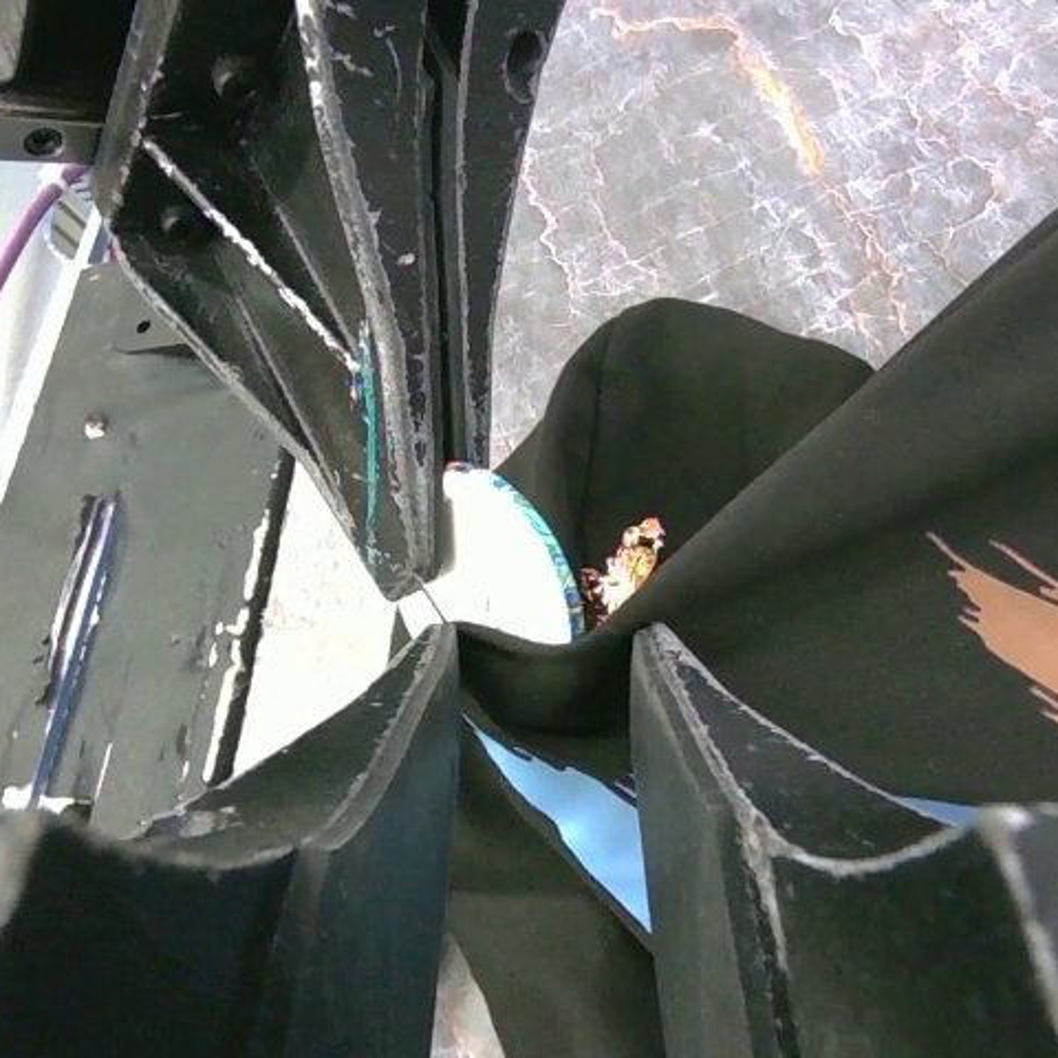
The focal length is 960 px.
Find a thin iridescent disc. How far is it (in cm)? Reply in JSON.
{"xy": [508, 563], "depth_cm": 14.3}
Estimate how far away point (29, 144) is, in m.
0.151
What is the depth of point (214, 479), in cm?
31.3
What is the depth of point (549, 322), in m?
0.297
